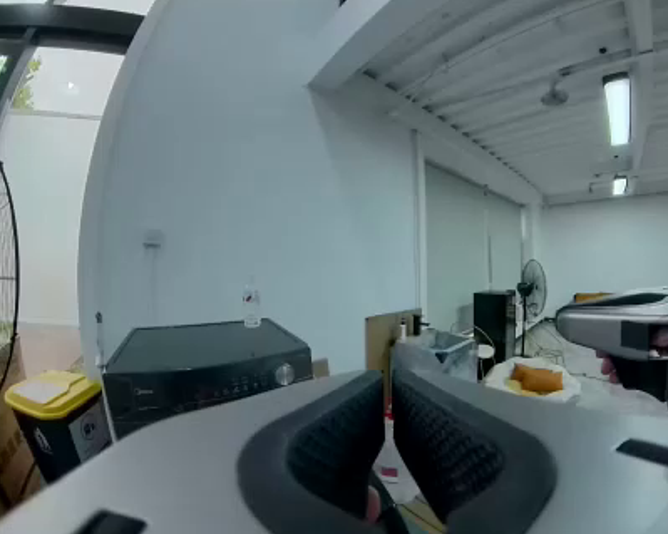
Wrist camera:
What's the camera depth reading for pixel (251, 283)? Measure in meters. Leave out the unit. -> 1.14
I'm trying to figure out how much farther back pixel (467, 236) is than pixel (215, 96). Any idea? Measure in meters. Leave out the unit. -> 1.70
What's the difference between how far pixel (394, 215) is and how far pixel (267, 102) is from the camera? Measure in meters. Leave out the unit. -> 0.62
